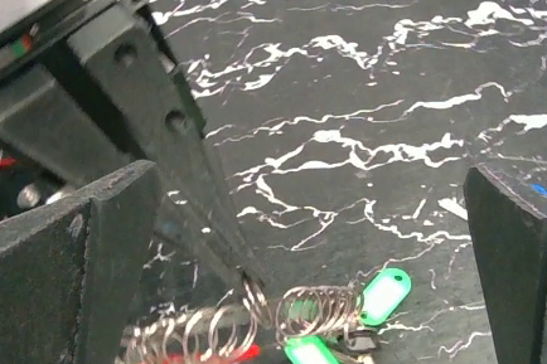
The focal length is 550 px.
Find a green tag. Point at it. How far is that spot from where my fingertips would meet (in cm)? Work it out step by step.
Where the fingertips would meet: at (309, 173), depth ≈ 14.9 cm
Green tag: at (387, 289), depth ≈ 34.1 cm
Ahead = object depth - fingertip depth = 34.1 - 14.9 = 19.2 cm
Right of the fingertips ≈ 3.8 cm
Down from the fingertips ≈ 9.5 cm
Distance = √(ahead² + right² + down²) = √(19.2² + 3.8² + 9.5²) = 21.8 cm
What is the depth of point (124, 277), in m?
0.122
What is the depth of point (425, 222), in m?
0.387
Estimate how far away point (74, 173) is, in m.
0.181
